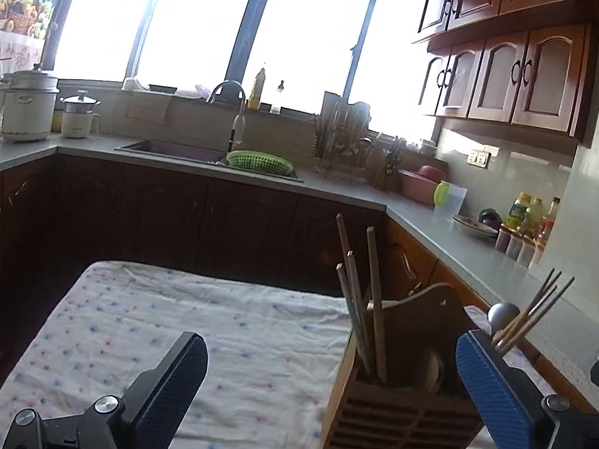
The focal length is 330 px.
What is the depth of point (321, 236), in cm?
132.4
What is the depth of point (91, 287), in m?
0.39
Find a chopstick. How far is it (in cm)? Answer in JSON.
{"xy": [511, 339], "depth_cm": 26.4}
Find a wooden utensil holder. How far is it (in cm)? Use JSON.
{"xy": [406, 427], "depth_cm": 24.7}
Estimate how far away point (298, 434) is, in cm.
29.0
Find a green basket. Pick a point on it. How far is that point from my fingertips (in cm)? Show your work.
Where the fingertips would meet: pixel (331, 328), depth ≈ 13.1 cm
Green basket: pixel (249, 160), depth ≈ 127.5 cm
Ahead = object depth − fingertip depth = 127.5 − 13.1 = 114.4 cm
Right of the fingertips ≈ -32.6 cm
Down from the fingertips ≈ -35.8 cm
Straight-line distance = √(ahead² + right² + down²) = √(114.4² + (-32.6)² + (-35.8)²) = 124.2 cm
